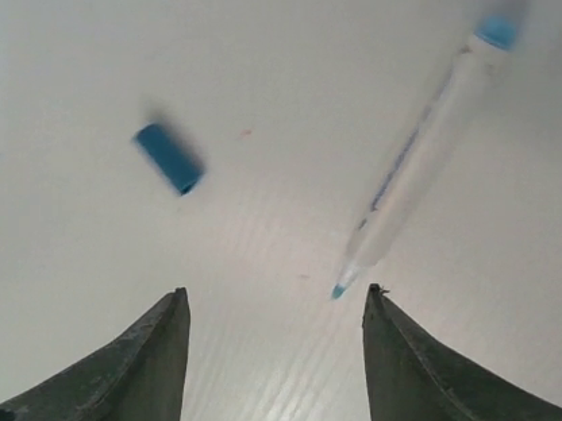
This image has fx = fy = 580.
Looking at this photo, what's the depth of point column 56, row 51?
around 26 cm
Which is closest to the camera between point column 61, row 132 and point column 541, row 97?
point column 541, row 97
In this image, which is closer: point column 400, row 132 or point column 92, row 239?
point column 400, row 132
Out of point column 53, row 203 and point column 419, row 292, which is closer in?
point column 419, row 292
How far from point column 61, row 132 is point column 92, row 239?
around 5 cm
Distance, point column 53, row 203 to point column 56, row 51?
around 7 cm
